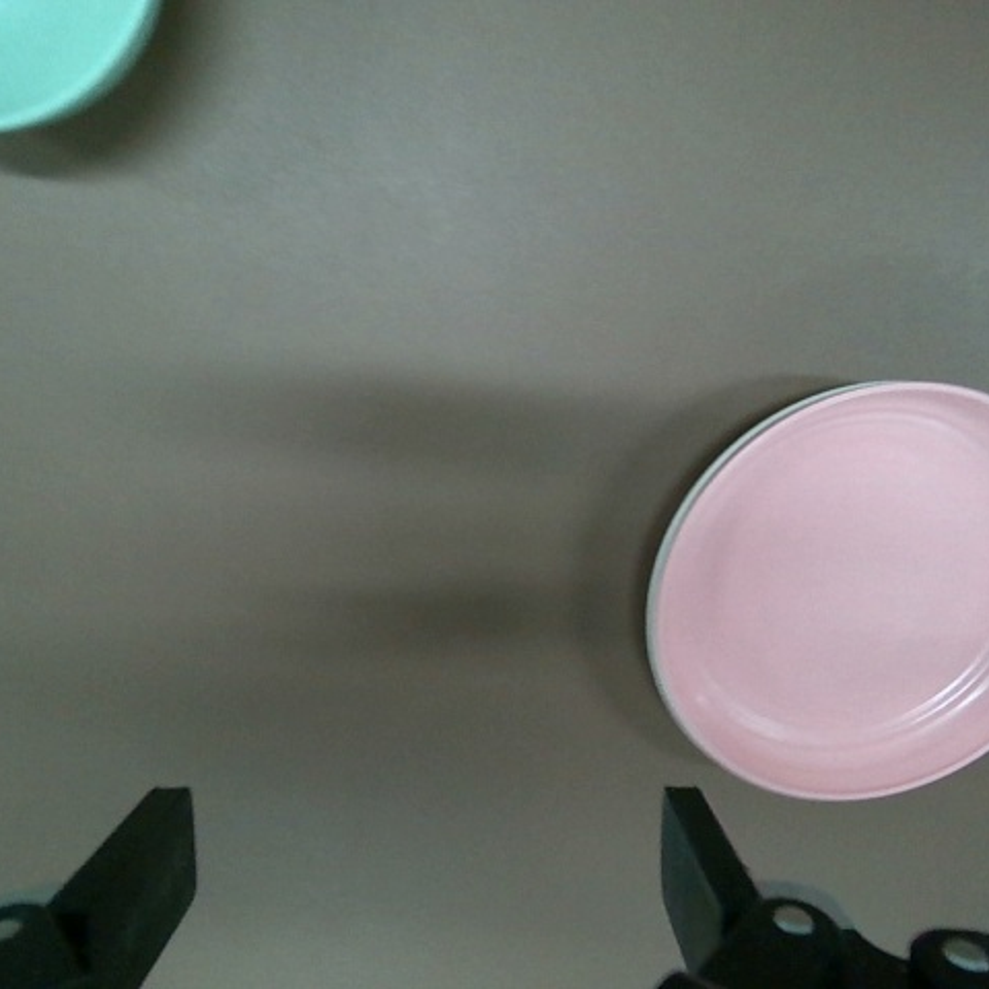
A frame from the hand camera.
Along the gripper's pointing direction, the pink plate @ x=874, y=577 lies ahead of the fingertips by 8.2 in.
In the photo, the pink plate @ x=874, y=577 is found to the right of the gripper.
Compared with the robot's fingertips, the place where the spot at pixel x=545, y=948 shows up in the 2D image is lower.
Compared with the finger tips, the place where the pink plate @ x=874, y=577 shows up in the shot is higher.
